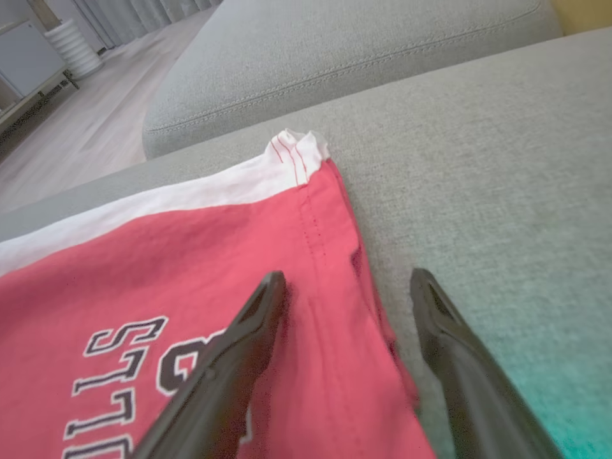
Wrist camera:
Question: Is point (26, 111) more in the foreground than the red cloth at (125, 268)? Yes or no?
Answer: no

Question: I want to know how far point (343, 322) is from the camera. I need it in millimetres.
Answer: I'd say 85 mm.

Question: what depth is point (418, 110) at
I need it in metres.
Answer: Approximately 0.177 m.

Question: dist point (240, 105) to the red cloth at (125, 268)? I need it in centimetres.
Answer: That's roughly 31.5 cm.

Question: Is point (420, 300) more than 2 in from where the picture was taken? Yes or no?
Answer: yes

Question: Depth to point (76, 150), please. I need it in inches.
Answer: Close to 63.1 in.

